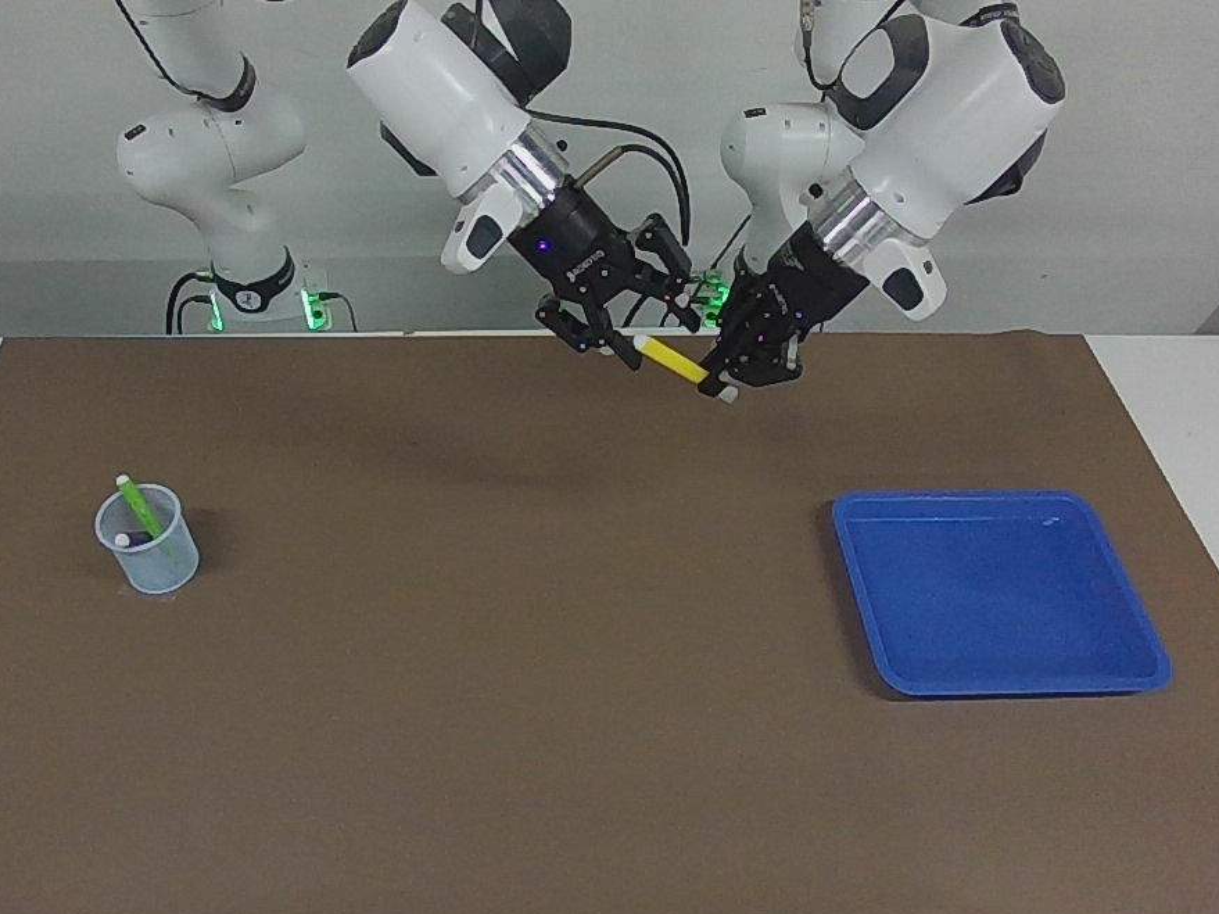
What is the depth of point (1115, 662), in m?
0.95
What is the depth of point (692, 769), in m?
0.88
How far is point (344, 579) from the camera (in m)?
1.00
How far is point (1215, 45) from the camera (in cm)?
159.3
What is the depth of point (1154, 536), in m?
1.06
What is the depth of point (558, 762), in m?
0.88
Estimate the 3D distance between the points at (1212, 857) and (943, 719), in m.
0.27
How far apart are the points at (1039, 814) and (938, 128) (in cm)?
67.7
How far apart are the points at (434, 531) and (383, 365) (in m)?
0.29
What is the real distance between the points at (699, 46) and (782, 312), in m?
1.07
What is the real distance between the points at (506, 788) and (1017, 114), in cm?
71.6
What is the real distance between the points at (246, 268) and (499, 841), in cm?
88.0
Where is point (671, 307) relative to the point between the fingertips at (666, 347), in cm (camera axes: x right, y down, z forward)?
-0.2, -2.7, -4.2
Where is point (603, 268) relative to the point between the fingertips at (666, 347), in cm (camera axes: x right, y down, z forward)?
-6.2, -5.5, -6.0
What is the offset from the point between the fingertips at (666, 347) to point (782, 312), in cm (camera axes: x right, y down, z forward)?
9.1, -2.1, -4.8
